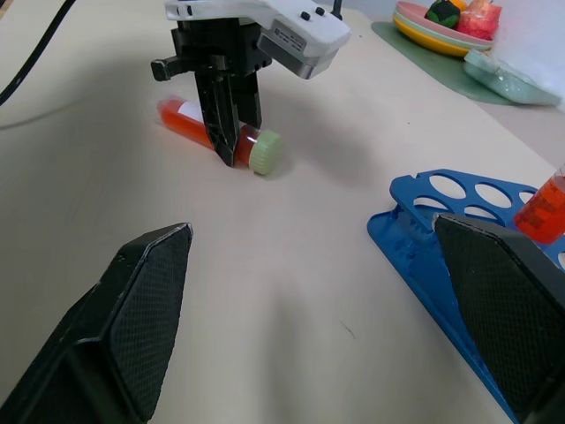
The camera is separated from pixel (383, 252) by 24.5 cm.
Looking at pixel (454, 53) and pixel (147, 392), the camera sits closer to pixel (147, 392).
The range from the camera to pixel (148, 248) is 7.3 cm.
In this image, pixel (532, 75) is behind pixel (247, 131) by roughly 30.1 cm.
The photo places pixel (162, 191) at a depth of 24.6 cm.
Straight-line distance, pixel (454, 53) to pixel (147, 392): 71.4 cm.
